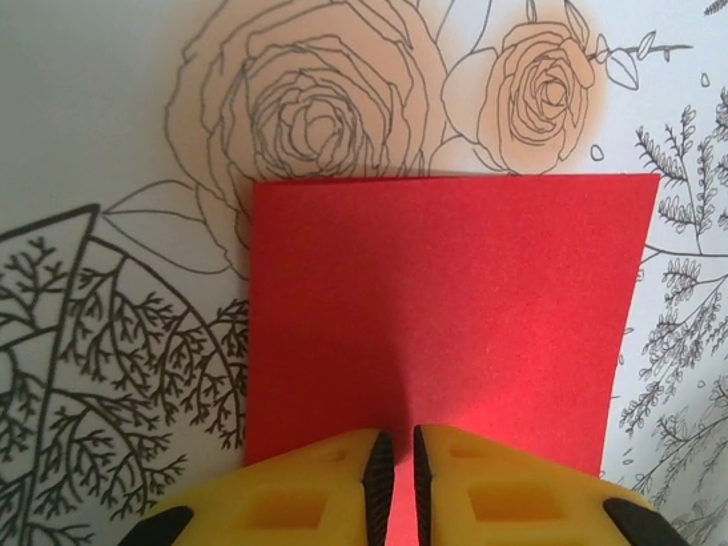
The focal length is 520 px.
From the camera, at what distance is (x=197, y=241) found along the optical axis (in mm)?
65

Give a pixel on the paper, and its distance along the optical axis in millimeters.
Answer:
(442, 309), 88 millimeters

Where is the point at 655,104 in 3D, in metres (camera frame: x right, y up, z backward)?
(0.061, 0.035, -0.104)

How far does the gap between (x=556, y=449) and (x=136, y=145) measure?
0.113 metres

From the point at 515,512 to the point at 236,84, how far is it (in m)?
0.067

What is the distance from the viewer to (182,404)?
71mm

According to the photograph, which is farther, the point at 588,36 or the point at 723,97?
the point at 723,97

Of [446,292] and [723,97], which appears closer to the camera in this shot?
[446,292]

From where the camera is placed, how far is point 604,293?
0.372 ft

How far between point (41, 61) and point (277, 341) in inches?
1.68

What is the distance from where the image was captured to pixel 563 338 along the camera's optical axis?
11.0 cm

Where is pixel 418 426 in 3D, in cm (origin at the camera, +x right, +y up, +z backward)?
(0.9, -2.6, -8.8)

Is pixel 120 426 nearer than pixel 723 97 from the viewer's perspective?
Yes

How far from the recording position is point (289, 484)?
7.2cm

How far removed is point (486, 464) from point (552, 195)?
50 mm

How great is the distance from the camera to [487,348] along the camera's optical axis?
0.319 ft

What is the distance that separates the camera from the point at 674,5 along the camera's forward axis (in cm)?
9.7

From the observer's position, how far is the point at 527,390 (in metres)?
0.109
